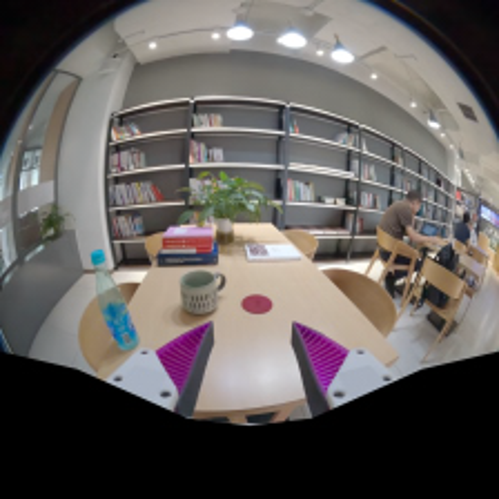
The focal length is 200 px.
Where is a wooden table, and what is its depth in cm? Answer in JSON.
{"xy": [257, 357], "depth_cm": 36.2}
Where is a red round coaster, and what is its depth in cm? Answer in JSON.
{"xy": [257, 306], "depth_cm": 53.2}
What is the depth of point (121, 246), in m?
2.330
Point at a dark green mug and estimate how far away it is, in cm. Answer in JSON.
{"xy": [201, 290], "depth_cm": 45.3}
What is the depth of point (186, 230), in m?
0.809
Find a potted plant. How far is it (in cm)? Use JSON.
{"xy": [223, 201], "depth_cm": 86.3}
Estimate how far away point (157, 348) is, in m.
0.356
